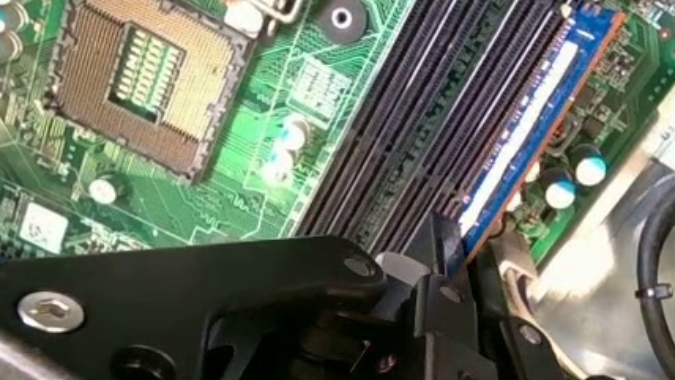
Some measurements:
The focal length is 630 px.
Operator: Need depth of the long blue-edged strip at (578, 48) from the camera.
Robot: 14.0 cm.
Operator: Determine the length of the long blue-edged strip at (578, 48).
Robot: 6.0 cm.
